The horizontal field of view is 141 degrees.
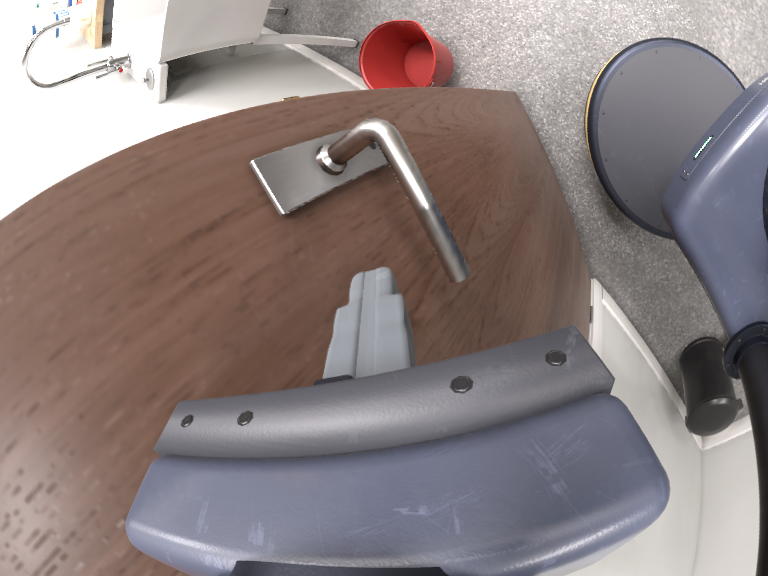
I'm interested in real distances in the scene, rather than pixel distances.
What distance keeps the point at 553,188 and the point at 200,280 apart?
98.4cm

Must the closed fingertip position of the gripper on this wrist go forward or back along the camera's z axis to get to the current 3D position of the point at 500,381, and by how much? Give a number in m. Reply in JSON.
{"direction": "back", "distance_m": 0.099}

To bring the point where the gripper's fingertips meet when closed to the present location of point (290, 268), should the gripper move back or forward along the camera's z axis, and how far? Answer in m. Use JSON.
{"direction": "forward", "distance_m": 0.025}

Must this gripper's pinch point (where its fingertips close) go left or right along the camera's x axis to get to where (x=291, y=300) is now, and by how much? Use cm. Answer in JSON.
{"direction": "left", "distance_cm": 5.1}

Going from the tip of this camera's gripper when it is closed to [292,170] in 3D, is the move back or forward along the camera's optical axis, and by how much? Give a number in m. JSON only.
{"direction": "forward", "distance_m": 0.032}

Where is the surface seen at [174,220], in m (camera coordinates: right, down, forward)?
(-0.109, -0.035, 0.135)

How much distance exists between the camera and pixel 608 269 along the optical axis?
1.025m

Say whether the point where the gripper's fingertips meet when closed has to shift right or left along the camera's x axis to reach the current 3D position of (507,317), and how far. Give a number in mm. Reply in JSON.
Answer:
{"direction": "right", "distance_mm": 164}

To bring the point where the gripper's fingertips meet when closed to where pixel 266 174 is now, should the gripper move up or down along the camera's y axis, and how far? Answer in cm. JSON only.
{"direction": "up", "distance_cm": 6.9}

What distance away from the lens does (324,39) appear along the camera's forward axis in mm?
901

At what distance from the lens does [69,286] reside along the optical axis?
9.1 cm

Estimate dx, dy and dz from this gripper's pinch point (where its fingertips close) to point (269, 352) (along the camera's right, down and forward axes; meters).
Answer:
(-0.059, 0.036, 0.006)

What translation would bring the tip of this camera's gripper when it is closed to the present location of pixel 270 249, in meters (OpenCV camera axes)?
(-0.063, -0.022, 0.018)

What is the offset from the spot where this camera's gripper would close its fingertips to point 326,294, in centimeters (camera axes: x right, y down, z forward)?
(-3.3, 0.5, 4.0)

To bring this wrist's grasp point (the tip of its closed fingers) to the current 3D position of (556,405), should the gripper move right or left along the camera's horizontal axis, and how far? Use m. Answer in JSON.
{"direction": "right", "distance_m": 0.035}

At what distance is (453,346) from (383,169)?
0.568 feet

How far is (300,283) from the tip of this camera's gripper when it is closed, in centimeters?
5.5

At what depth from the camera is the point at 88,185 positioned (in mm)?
101

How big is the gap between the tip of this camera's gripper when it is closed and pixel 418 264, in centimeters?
12.0

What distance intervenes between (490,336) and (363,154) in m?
0.237
